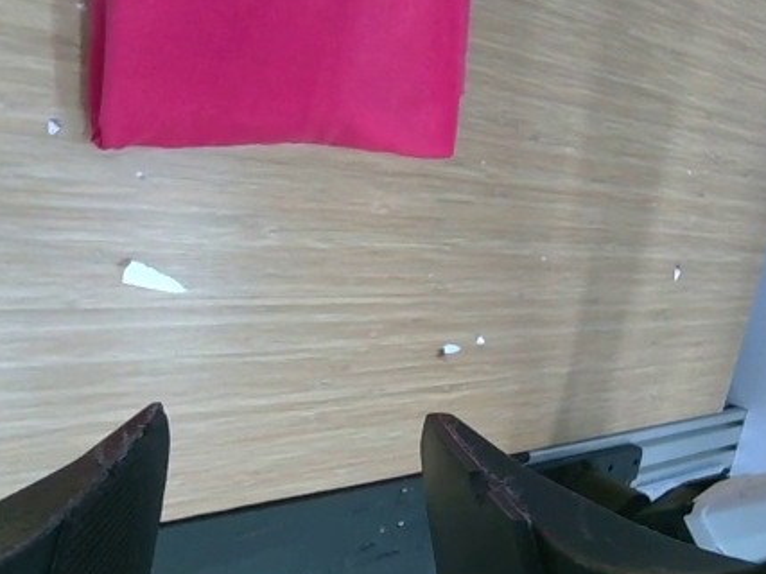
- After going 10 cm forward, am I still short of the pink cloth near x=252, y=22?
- yep
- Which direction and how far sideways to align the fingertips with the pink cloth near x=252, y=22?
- left by 0.025 m
